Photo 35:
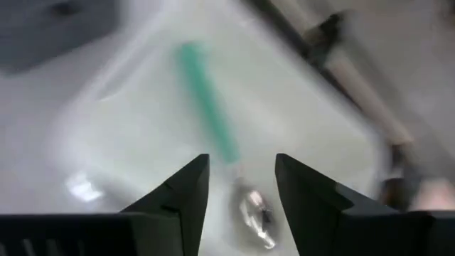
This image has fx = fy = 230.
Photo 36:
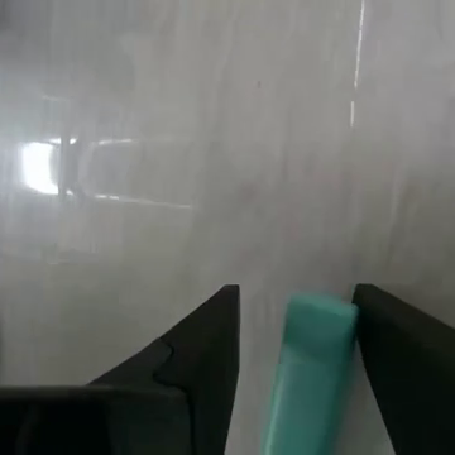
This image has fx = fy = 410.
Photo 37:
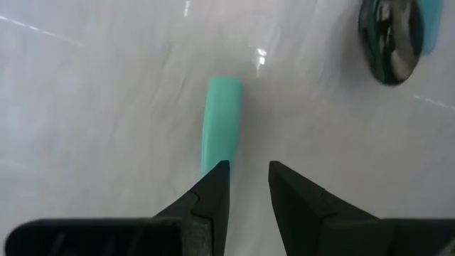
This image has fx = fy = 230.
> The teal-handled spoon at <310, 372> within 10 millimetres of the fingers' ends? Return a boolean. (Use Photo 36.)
False
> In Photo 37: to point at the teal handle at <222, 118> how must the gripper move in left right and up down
Left 14 millimetres / up 21 millimetres
